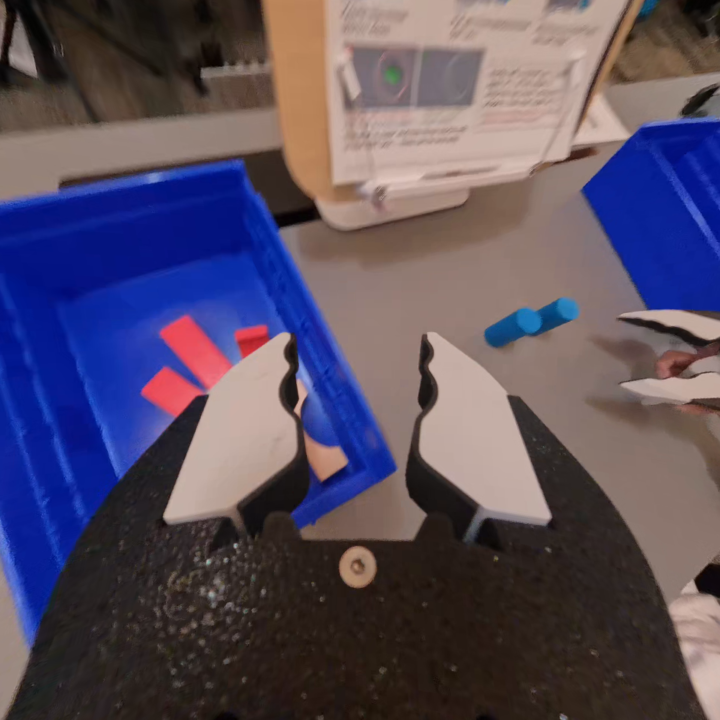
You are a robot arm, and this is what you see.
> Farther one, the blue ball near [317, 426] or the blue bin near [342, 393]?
The blue ball.
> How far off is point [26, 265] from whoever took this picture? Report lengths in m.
0.241 m.
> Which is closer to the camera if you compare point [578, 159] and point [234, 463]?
Point [234, 463].
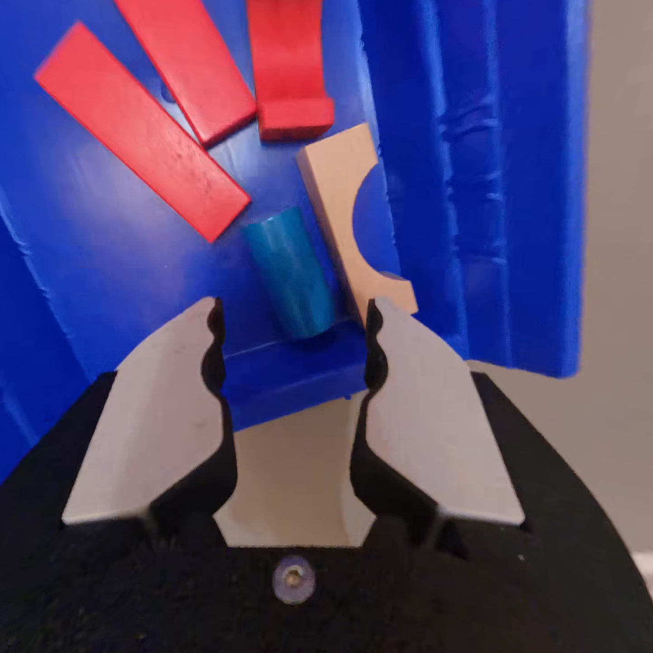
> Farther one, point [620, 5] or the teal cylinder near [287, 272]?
Point [620, 5].
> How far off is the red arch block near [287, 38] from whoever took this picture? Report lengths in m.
0.155 m.
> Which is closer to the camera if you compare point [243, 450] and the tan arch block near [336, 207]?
The tan arch block near [336, 207].
